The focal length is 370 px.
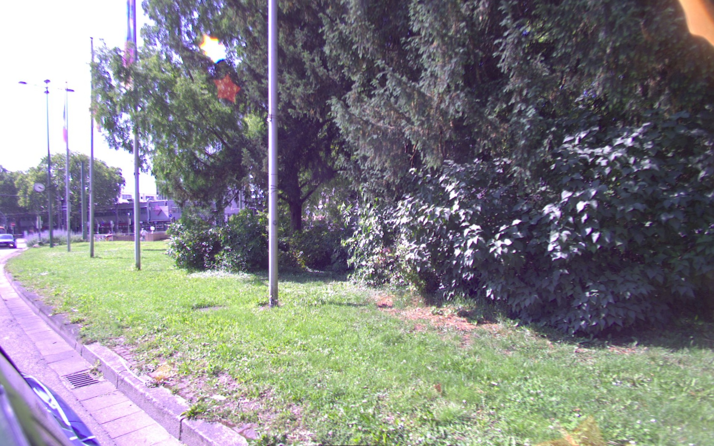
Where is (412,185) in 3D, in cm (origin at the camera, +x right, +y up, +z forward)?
(89, 51, 540)

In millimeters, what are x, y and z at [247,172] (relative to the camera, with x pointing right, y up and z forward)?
(-2931, 1339, 10428)

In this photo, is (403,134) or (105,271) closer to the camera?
(403,134)

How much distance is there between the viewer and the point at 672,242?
379 cm

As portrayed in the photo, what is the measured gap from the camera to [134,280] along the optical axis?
9.51 m

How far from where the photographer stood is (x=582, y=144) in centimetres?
436

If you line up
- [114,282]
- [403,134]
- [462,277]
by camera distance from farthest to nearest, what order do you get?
[114,282] → [462,277] → [403,134]

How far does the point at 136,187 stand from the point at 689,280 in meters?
13.3

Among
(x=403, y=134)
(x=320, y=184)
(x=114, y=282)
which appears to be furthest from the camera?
(x=320, y=184)

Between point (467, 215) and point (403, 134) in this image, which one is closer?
point (467, 215)

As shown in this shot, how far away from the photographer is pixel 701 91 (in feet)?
11.4

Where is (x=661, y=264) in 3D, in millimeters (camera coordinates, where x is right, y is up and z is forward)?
(3705, -492, 4430)

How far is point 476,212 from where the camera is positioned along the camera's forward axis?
410cm

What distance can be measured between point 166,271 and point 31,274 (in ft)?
15.7

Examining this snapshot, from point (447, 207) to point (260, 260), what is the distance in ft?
22.1

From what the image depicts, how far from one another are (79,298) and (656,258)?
892 centimetres

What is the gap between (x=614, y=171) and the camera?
12.5ft

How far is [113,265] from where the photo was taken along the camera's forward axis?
48.2 ft

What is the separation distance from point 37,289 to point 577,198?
37.3ft

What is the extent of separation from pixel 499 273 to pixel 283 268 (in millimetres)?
8311

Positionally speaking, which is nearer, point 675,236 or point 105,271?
point 675,236

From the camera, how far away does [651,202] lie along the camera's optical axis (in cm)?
339

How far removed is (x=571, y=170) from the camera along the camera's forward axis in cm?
375
